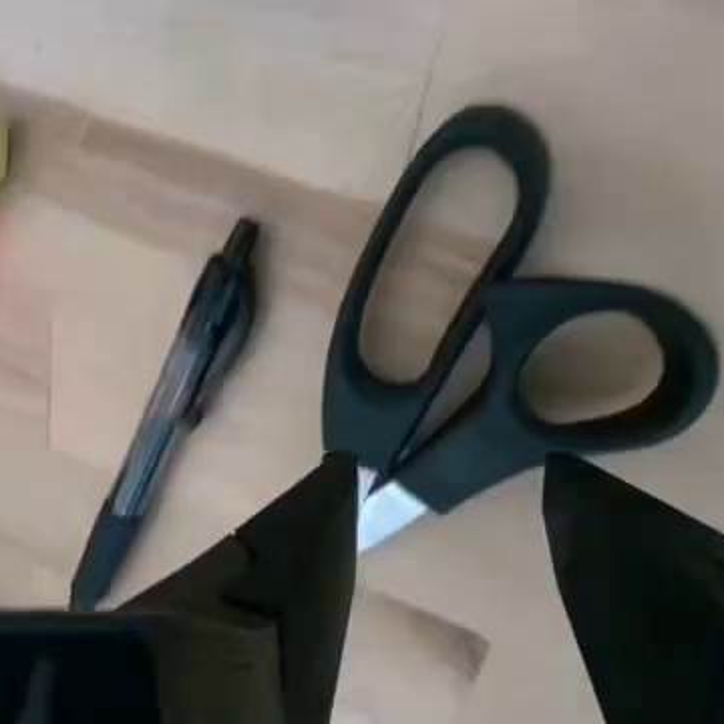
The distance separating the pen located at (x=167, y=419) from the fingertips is 80 millimeters.
